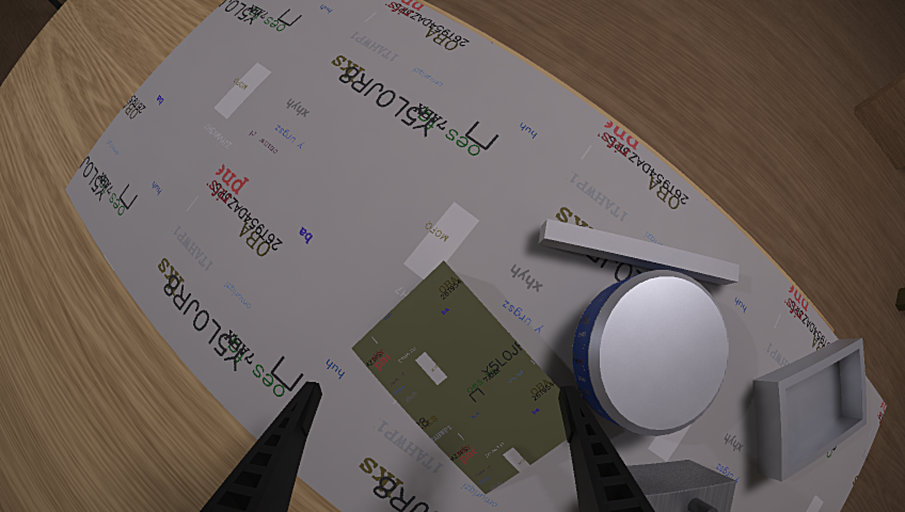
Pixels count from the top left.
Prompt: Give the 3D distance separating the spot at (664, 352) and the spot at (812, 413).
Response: 171 mm.

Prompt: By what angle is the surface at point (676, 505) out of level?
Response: 0 degrees.

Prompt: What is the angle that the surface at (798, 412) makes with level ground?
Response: 0 degrees.

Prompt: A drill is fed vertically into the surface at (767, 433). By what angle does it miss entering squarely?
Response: 90 degrees.

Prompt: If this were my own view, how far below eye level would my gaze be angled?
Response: 79 degrees.

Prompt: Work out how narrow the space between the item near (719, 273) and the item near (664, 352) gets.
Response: 7 mm.

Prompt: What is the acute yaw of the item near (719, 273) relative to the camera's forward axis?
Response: 82 degrees.

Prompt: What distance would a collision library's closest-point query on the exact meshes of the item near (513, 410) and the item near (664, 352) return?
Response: 8 mm.

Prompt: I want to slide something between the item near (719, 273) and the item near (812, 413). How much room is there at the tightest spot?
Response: 67 mm.

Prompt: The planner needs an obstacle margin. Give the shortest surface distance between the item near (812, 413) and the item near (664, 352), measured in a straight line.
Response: 50 mm.

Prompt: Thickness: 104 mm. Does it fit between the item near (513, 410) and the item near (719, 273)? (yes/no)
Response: No.

